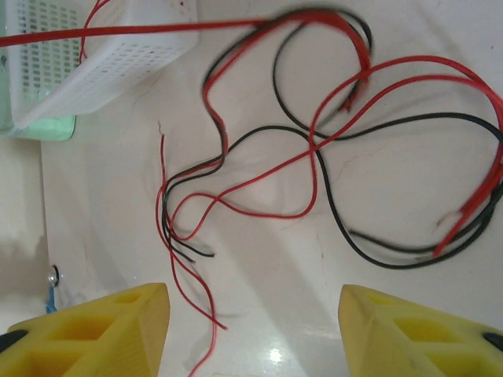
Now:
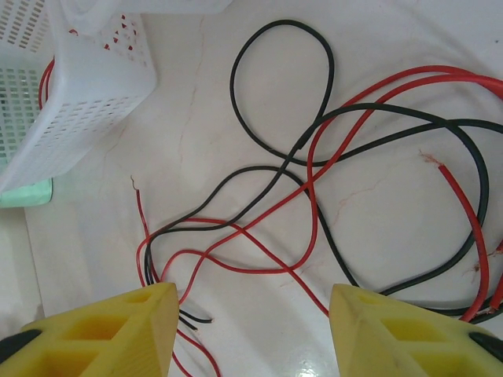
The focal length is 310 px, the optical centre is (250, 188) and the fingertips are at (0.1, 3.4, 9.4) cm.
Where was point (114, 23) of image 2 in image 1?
out of view
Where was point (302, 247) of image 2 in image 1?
[305, 198]
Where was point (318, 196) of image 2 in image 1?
[325, 157]
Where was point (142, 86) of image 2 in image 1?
[186, 40]
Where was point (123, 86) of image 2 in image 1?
[172, 36]
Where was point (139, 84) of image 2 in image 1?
[183, 38]
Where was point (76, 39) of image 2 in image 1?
out of view
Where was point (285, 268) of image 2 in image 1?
[287, 215]
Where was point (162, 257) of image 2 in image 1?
[176, 197]
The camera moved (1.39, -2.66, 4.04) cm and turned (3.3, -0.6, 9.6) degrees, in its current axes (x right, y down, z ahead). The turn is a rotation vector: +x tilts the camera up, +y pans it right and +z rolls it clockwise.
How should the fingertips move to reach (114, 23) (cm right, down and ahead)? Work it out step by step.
Same point in image 1: out of view, so can't triangulate
Depth by eye ~ 25.4 cm
Right of the camera ~ -11.3 cm
Down from the camera ~ -13.7 cm
From the fingertips = (right, down, depth) - fingertips = (-11.3, -13.7, 25.4) - (0.1, 3.4, 9.4) = (-11.4, -17.1, 16.0) cm
Between the fingers? no
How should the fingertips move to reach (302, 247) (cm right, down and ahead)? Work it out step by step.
Same point in image 1: (305, 198)
Lens distortion: small
Corrected for the turn = (305, 198) rotated by (-3.3, 0.6, -9.6) degrees = (311, 206)
Disparity in y = 206 - 247 = -41 px
Pixels from centre = 206 - 188 = 18 px
Depth = (focal length * move down - pixels from centre * move ahead) / disparity = (310 * (-2.66) - 18 * 4.04) / (-41) = (-824.6 - 72.72) / (-41) = -897.32 / (-41) = 21.9 cm
Right of the camera = (x - centre x) * depth / focal length = (302 - 250) * 21.9 / 310 = 3.7 cm
Down from the camera = (y - centre y) * depth / focal length = (247 - 188) * 21.9 / 310 = 4.2 cm
From the fingertips = (right, down, depth) - fingertips = (3.7, 4.2, 21.9) - (0.1, 3.4, 9.4) = (3.6, 0.8, 12.5) cm
Between the fingers? no
